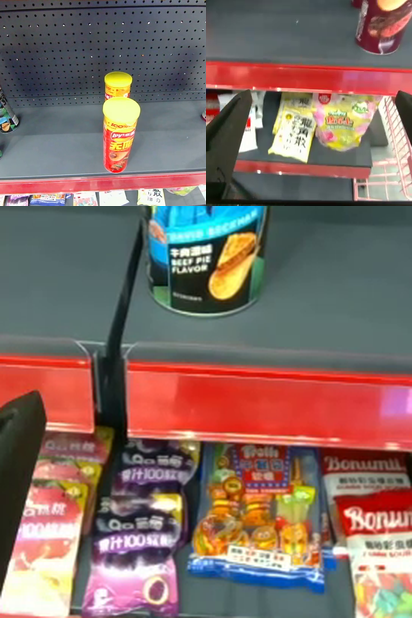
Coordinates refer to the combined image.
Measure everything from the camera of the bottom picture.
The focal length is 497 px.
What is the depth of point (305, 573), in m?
0.58
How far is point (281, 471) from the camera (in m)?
0.65
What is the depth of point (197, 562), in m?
0.58
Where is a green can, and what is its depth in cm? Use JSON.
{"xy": [206, 231], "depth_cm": 22.9}
